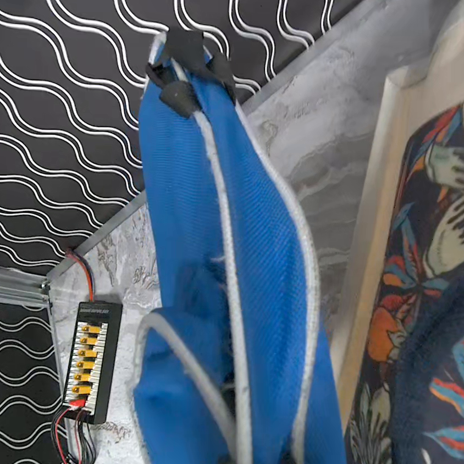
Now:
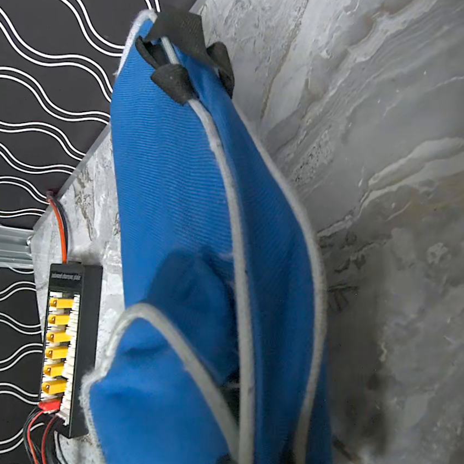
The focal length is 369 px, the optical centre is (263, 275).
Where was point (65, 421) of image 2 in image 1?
[91, 413]
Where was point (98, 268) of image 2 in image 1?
[119, 306]
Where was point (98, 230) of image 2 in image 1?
[119, 280]
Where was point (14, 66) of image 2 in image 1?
[74, 170]
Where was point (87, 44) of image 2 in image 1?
[124, 161]
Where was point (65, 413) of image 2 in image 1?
[91, 407]
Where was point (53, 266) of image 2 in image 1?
[81, 304]
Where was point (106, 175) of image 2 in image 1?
[128, 242]
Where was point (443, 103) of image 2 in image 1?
[331, 235]
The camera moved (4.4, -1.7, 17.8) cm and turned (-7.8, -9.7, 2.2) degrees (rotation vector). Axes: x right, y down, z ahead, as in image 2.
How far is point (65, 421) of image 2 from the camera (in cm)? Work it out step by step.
Match in image 1: (91, 413)
Lens distortion: small, but non-square pixels can throw off triangulation
Depth by eye ~ 31.1 cm
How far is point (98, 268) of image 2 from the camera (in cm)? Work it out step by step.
Match in image 1: (119, 306)
Lens distortion: small
Without the rotation = (119, 306) rotated by (7.8, 9.7, -2.2) degrees = (188, 259)
Shift in x = 188 - 98 = 90 px
Pixels from centre = 188 - 263 = -75 px
Depth = (focal length * move right - pixels from centre * move ahead) / shift = (369 * 4.4 - (-75) * 17.8) / 90 = (1623.6 - (-1335)) / 90 = 2958.6 / 90 = 32.9 cm
